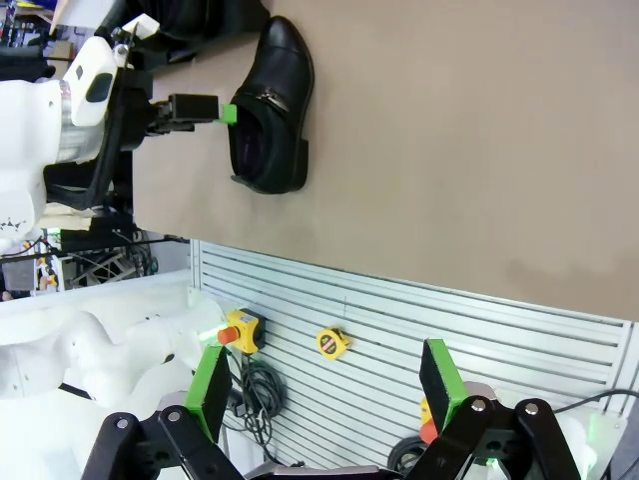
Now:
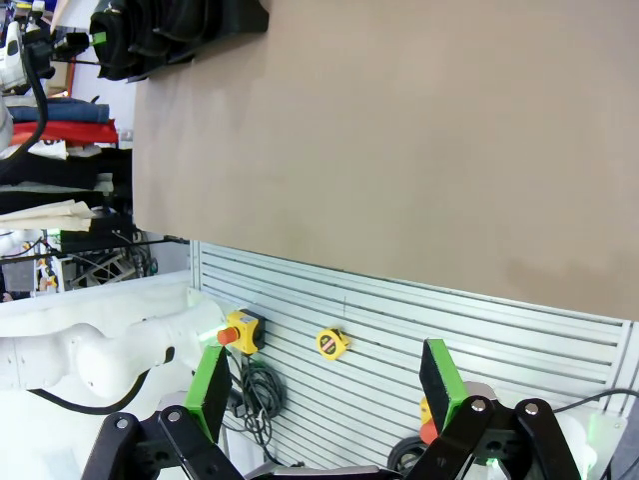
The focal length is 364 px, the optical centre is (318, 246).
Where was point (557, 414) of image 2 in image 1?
[557, 414]
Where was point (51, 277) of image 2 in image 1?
[51, 276]
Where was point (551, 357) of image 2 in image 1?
[551, 357]
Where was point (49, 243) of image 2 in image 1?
[49, 242]
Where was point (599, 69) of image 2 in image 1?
[600, 70]
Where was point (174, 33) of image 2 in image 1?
[174, 32]
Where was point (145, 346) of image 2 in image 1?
[145, 345]
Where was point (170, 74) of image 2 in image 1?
[170, 73]
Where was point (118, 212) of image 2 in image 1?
[118, 211]
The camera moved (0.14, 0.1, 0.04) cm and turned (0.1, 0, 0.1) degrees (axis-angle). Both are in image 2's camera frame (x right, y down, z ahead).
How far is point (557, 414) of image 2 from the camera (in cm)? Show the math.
Match in image 1: (557, 414)
Lens distortion: too large to triangulate
Estimated depth ≈ 41.4 cm
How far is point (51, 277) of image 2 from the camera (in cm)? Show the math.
Match in image 1: (51, 276)
Lens distortion: too large to triangulate
Estimated depth ≈ 256.6 cm
